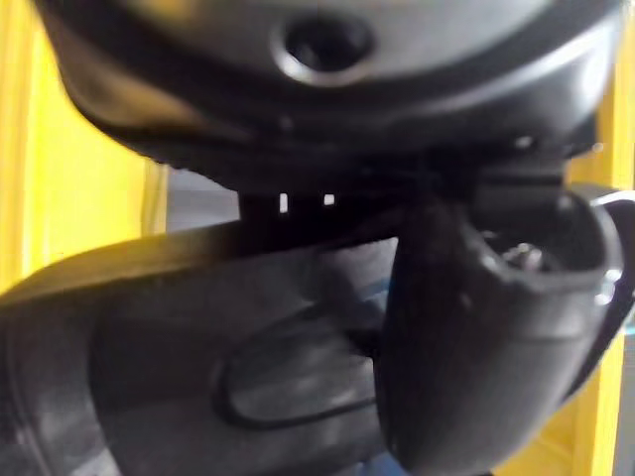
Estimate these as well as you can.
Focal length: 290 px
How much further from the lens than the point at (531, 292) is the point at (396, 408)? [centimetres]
2.5 cm.
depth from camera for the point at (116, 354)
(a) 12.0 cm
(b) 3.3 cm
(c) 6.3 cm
(c) 6.3 cm
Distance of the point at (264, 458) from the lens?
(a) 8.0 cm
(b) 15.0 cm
(a) 8.0 cm
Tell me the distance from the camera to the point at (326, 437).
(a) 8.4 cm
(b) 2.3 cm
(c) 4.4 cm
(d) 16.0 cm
(a) 8.4 cm
